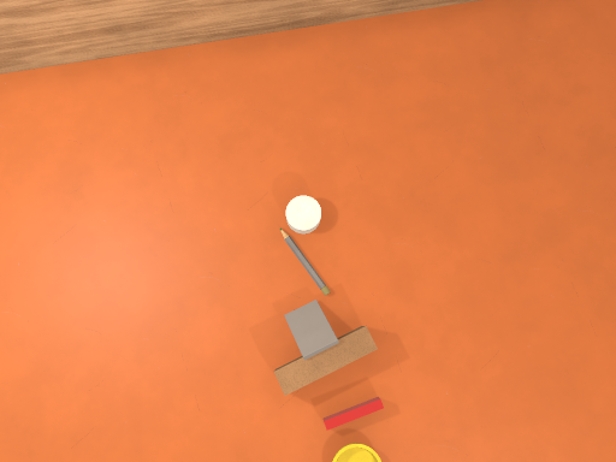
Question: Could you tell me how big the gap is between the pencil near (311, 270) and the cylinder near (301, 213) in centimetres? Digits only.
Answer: 0.9

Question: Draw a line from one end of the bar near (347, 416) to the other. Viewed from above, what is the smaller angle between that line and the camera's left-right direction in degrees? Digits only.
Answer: 20

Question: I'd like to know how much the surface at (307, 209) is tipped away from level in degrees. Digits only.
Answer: 0

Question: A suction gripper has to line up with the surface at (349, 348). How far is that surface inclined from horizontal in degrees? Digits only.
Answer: 0

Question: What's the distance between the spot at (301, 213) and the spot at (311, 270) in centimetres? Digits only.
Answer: 7.5

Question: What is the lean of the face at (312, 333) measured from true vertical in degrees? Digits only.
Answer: 51

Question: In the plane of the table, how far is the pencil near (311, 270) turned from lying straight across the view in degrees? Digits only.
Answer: 54

